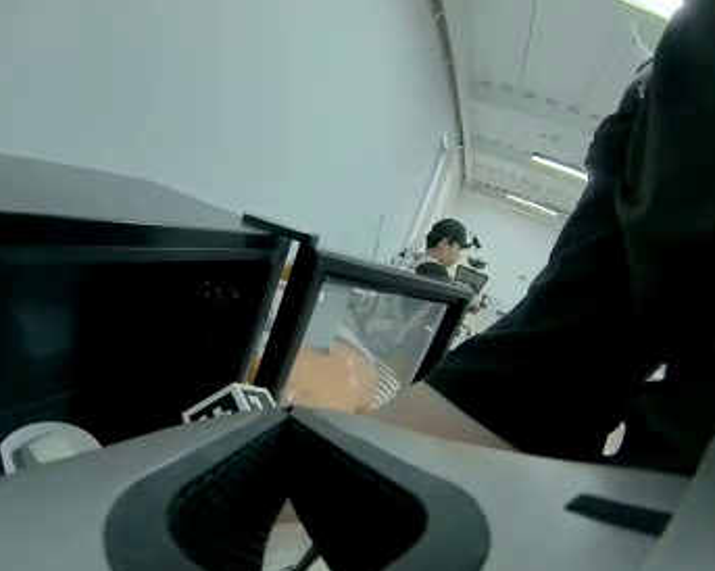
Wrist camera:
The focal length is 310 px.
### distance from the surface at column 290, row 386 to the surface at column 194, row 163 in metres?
0.688

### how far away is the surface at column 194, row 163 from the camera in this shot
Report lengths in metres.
0.773

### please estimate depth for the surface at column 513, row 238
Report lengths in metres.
5.168

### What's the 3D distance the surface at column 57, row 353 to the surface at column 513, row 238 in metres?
5.776

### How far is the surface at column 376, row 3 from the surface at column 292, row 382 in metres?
1.734

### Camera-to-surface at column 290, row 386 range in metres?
0.480

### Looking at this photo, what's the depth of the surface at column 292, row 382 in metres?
0.479

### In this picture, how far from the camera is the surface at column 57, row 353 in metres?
0.407

